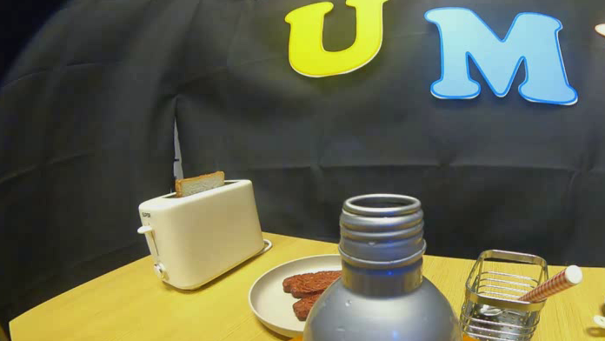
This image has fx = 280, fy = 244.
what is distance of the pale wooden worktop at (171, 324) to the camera around 31 cm
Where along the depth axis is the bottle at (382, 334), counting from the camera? around 7 cm
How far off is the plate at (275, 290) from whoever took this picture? around 38 cm
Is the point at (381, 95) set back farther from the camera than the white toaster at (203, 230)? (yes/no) yes
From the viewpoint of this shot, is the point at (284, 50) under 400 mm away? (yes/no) no
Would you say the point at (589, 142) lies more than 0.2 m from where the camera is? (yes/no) yes
